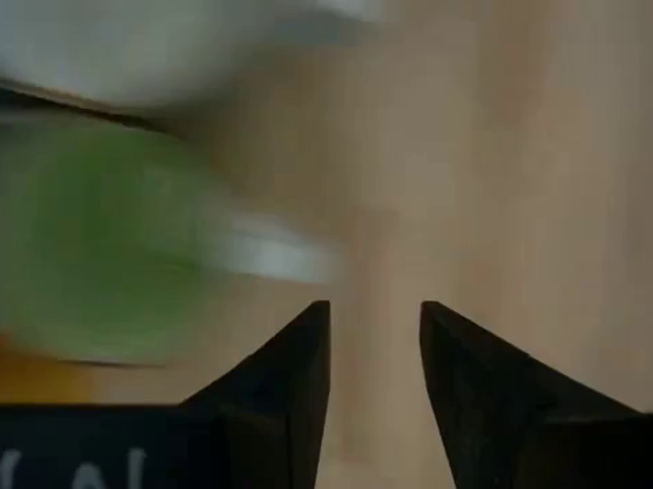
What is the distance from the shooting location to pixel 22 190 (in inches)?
9.39

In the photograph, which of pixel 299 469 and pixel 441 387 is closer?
pixel 299 469

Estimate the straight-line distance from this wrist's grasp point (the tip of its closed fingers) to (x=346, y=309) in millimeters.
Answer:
203

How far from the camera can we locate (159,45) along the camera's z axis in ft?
0.774

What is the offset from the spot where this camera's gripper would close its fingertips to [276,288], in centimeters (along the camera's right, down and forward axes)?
(-4.5, 0.8, 17.3)

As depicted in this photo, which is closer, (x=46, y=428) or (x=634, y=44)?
(x=46, y=428)

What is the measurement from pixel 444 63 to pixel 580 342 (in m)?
0.229

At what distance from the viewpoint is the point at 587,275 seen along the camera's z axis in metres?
0.314

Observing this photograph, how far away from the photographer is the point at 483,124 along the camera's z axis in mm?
288

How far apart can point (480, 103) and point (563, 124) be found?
2.36 inches

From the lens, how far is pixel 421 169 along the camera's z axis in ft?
0.959

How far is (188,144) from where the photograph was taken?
0.879 feet

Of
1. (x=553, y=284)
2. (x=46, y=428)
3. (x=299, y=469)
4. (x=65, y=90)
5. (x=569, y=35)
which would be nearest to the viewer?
(x=46, y=428)

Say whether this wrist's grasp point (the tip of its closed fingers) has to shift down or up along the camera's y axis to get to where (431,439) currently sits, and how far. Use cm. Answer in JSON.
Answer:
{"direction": "down", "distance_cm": 13.1}

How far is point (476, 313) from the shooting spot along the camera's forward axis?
0.316 meters

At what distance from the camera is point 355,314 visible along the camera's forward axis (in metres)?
0.311

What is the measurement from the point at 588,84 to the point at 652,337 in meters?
0.199

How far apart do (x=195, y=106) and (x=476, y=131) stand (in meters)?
0.179

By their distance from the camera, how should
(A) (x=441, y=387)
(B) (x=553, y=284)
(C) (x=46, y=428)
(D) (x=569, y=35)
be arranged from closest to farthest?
(C) (x=46, y=428)
(A) (x=441, y=387)
(D) (x=569, y=35)
(B) (x=553, y=284)

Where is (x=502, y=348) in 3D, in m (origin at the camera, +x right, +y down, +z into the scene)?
(0.032, 0.019, 0.078)

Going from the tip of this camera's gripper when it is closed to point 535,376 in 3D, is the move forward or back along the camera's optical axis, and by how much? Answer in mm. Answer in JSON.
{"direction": "back", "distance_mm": 43}

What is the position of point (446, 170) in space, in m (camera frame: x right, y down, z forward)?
(0.081, -0.050, 0.293)

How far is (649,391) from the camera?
0.337 m

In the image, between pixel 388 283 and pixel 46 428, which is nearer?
pixel 46 428

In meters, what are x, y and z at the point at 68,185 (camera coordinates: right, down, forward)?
(-0.138, -0.032, 0.240)

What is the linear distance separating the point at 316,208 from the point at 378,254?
54mm
